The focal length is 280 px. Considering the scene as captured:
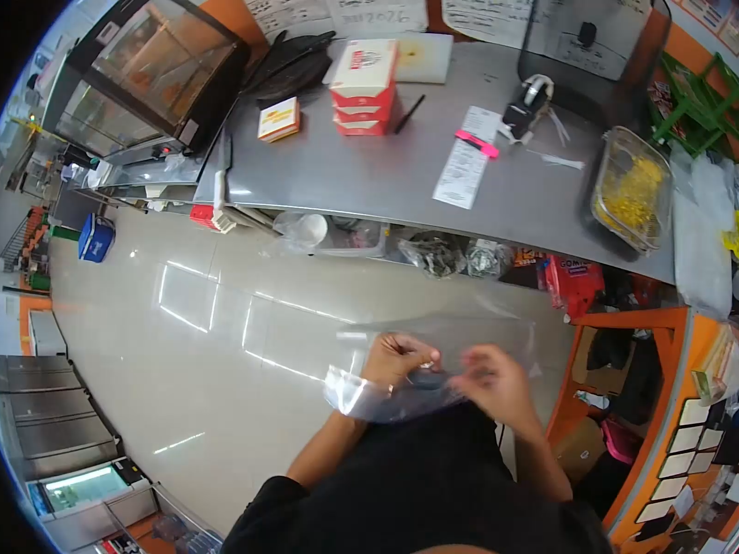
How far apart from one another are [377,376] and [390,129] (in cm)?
53.5

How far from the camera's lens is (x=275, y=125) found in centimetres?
63.3

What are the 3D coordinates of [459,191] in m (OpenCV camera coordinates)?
(0.176, -0.174, 0.531)

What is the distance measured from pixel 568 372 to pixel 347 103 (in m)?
1.301

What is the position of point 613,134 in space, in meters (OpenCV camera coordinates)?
(0.588, -0.368, 0.437)

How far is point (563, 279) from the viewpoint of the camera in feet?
3.232

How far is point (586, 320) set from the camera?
3.026 feet

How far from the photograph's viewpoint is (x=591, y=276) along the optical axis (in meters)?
0.933

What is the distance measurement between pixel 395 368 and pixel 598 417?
1273 mm

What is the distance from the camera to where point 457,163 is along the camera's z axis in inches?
21.85

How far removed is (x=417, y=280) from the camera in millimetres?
1248

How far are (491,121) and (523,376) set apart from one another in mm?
553

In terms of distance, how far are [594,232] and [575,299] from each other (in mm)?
623

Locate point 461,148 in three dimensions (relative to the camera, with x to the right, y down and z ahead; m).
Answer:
(0.197, -0.288, 0.560)

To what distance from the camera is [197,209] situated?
147.1 cm

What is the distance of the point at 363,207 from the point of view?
1.101 m

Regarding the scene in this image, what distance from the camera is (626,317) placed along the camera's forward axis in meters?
0.916
